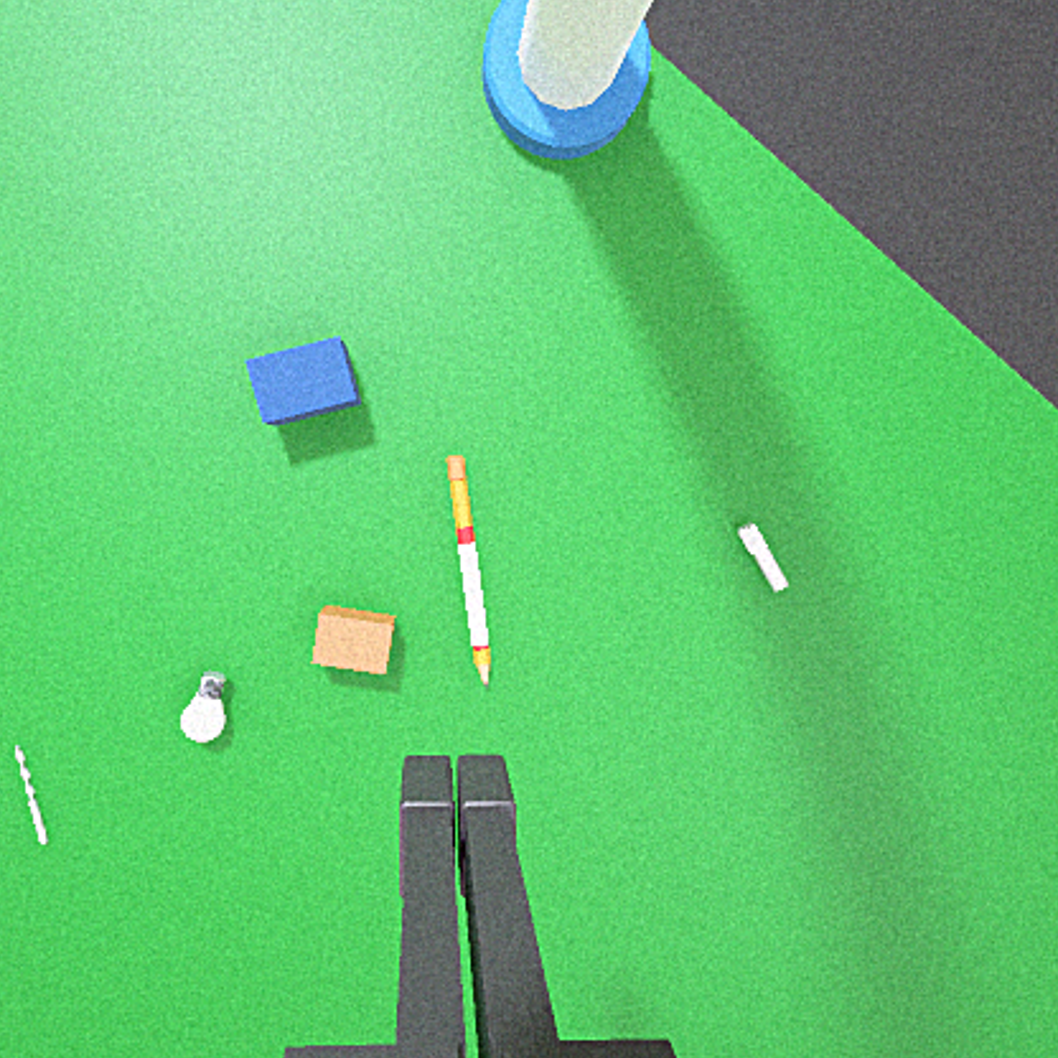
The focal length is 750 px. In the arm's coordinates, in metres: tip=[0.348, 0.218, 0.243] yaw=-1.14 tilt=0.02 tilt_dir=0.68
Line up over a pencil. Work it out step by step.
Pencil: pixel (469, 565)
Spot straight below the gripper: (438, 569)
Offset right in the image ≈ 0.019 m
Offset up in the image ≈ 0.003 m
Image right, in the arm's axes = (cos(yaw), sin(yaw)) = (cos(-1.14), sin(-1.14)) = (0.418, -0.909)
Image up, in the arm's axes = (-sin(yaw), cos(yaw)) = (0.909, 0.418)
Move = offset right · image right + offset up · image up = 0.019 · (0.418, -0.909) + 0.003 · (0.909, 0.418) = (0.011, -0.016) m
Goal = tip + move = (0.348, 0.218) + (0.011, -0.016) = (0.359, 0.202) m
Distance to move = √(0.011² + (-0.016)²) = 0.019 m
Lined up already (within 0.02 m)? 0.019 < 0.02, so yes
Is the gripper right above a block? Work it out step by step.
Block: pixel (354, 639)
Spot straight below the gripper: (438, 569)
Offset right in the image ≈ -0.048 m
Offset up in the image ≈ -0.037 m
Image right, in the arm's axes = (cos(yaw), sin(yaw)) = (cos(-1.14), sin(-1.14)) = (0.418, -0.909)
Image up, in the arm's axes = (-sin(yaw), cos(yaw)) = (0.909, 0.418)
Move = offset right · image right + offset up · image up = -0.048 · (0.418, -0.909) + (-0.037) · (0.909, 0.418) = (-0.054, 0.028) m
Goal = tip + move = (0.348, 0.218) + (-0.054, 0.028) = (0.294, 0.246) m
Distance to move = √((-0.054)² + 0.028²) = 0.061 m
Lined up (within 0.02 m)? 0.061 ≥ 0.02, so no
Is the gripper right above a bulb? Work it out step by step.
Bulb: pixel (204, 708)
Spot straight below the gripper: (438, 569)
Offset right in the image ≈ -0.138 m
Offset up in the image ≈ -0.081 m
Image right, in the arm's axes = (cos(yaw), sin(yaw)) = (cos(-1.14), sin(-1.14)) = (0.418, -0.909)
Image up, in the arm's axes = (-sin(yaw), cos(yaw)) = (0.909, 0.418)
Move = offset right · image right + offset up · image up = -0.138 · (0.418, -0.909) + (-0.081) · (0.909, 0.418) = (-0.131, 0.092) m
Goal = tip + move = (0.348, 0.218) + (-0.131, 0.092) = (0.217, 0.310) m
Distance to move = √((-0.131)² + 0.092²) = 0.160 m
Lined up (within 0.02 m)? 0.160 ≥ 0.02, so no
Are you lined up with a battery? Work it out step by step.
Battery: pixel (761, 558)
Spot straight below the gripper: (438, 569)
Offset right in the image ≈ 0.195 m
Offset up in the image ≈ 0.008 m
Image right, in the arm's axes = (cos(yaw), sin(yaw)) = (cos(-1.14), sin(-1.14)) = (0.418, -0.909)
Image up, in the arm's axes = (-sin(yaw), cos(yaw)) = (0.909, 0.418)
Move = offset right · image right + offset up · image up = 0.195 · (0.418, -0.909) + 0.008 · (0.909, 0.418) = (0.089, -0.174) m
Goal = tip + move = (0.348, 0.218) + (0.089, -0.174) = (0.437, 0.044) m
Distance to move = √(0.089² + (-0.174)²) = 0.195 m
Lined up (within 0.02 m)? 0.195 ≥ 0.02, so no
